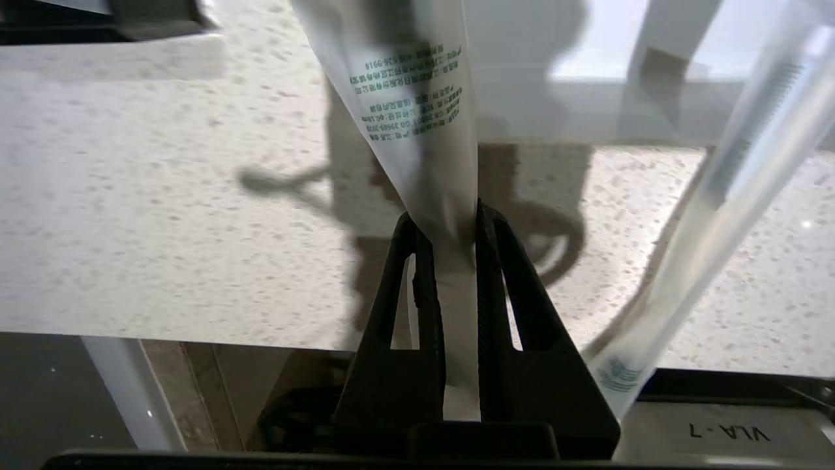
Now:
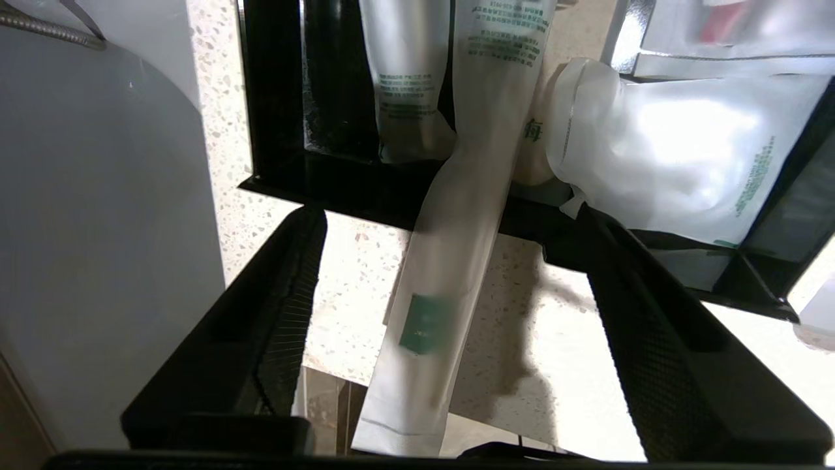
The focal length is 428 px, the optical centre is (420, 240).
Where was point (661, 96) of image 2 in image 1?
out of view
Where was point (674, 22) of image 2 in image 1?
out of view
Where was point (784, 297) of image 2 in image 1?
[126, 26]
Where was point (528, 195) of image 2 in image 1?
out of view
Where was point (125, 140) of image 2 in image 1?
out of view
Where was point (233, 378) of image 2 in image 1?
on the gripper
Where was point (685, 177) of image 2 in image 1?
out of view
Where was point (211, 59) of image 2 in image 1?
out of view
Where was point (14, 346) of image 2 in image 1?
out of view
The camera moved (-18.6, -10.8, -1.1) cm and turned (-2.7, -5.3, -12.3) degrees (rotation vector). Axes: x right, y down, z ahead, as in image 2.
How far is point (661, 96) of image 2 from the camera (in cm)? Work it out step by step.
Same point in image 1: out of view, so can't triangulate
Estimated depth: about 14.7 cm
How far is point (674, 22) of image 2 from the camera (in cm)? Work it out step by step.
Same point in image 1: out of view, so can't triangulate
Estimated depth: about 14.1 cm
